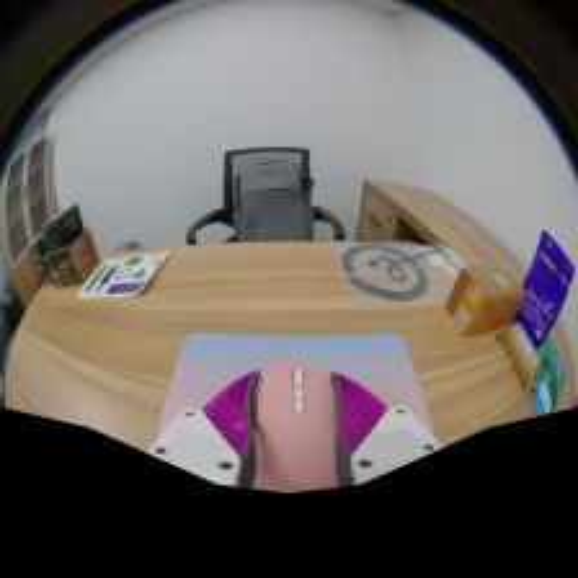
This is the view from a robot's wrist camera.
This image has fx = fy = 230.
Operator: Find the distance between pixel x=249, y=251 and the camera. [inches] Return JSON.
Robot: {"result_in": 16.3}
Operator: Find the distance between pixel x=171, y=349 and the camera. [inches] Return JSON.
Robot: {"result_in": 9.3}
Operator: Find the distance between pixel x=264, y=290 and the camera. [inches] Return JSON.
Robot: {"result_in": 12.7}
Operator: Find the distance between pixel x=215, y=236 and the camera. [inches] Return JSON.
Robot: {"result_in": 62.1}
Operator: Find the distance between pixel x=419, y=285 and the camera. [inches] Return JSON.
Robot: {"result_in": 13.2}
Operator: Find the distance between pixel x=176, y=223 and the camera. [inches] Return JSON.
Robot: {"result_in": 58.7}
